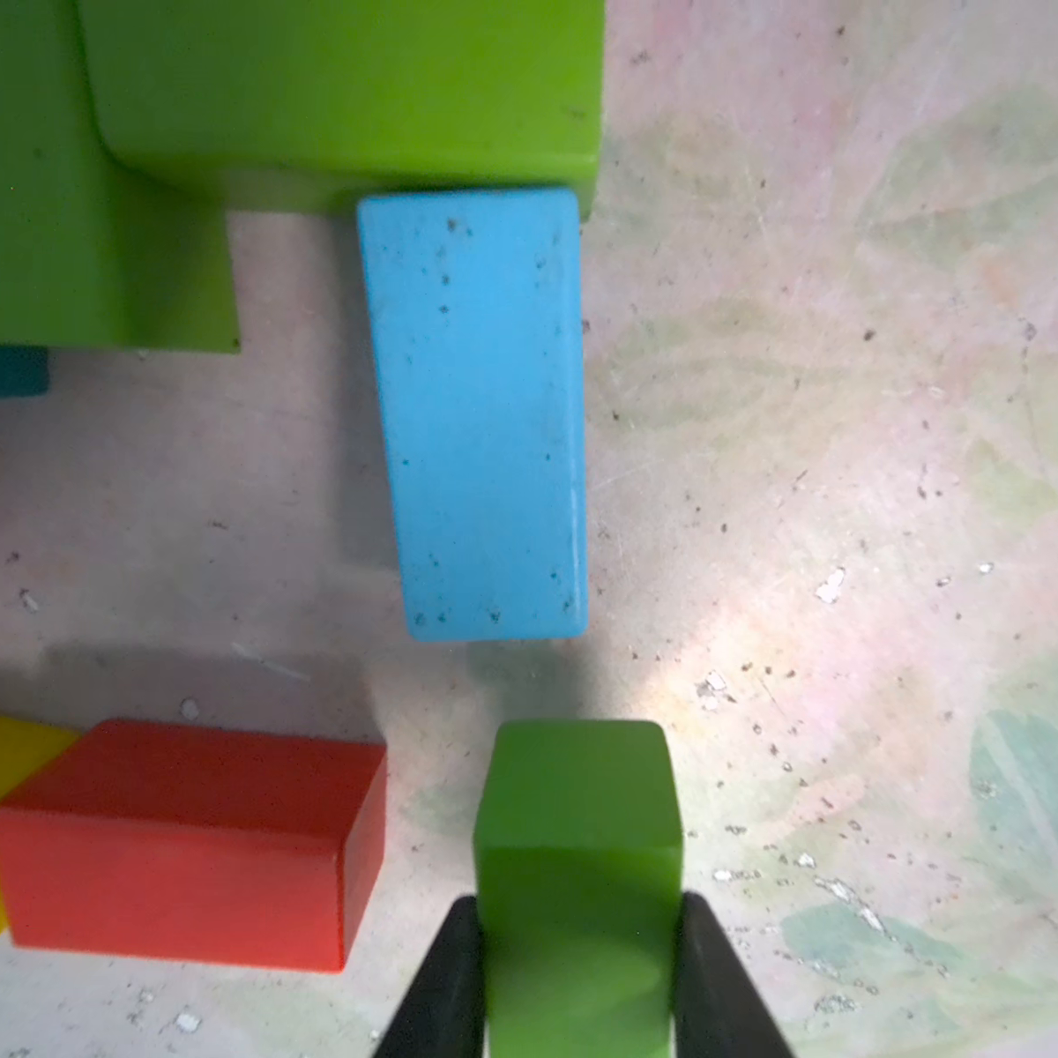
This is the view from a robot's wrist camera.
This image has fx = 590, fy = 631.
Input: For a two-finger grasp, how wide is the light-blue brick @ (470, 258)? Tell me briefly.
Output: About 27 millimetres.
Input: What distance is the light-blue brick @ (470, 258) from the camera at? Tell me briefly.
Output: Roughly 74 millimetres from the viewpoint.
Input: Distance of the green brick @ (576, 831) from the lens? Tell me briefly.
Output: Roughly 82 millimetres.
